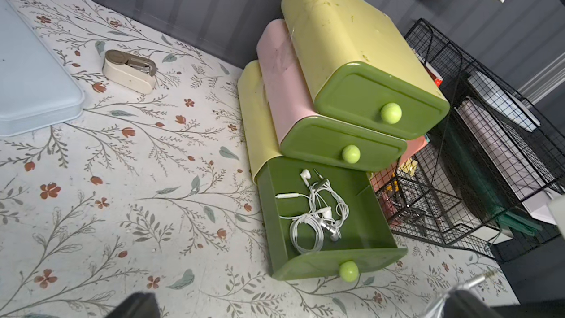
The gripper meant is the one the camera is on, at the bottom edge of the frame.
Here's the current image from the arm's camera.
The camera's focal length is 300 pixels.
The drawer seen at (331, 266) is on the left or the right of the end effector?
Options: left | right
right

Report the distance the drawer seen at (331, 266) lies ahead of the fingertips along the gripper's heading.
Options: 72 centimeters | 20 centimeters | 31 centimeters | 47 centimeters
20 centimeters

